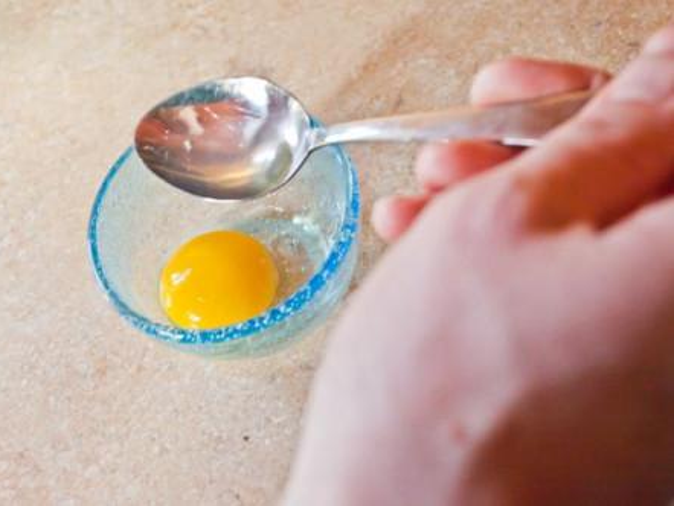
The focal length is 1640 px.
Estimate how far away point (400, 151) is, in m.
0.55
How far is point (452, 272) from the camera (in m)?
0.37
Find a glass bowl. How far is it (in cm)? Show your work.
Location: (272, 220)
Opposite edges: (92, 250), (354, 244)
Apparent size = √((354 - 92)² + (250 - 244)²) = 262 px
Actual size ≈ 8.5 cm
Depth = focal length · actual size / apparent size = 1640 · 8.5 / 262 = 53.2 cm
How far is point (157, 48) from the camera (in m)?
0.59
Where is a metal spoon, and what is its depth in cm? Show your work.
Location: (285, 133)
Opposite edges: (134, 142), (587, 96)
Apparent size = √((587 - 134)² + (142 - 96)²) = 455 px
Actual size ≈ 14.3 cm
Depth = focal length · actual size / apparent size = 1640 · 14.3 / 455 = 51.5 cm
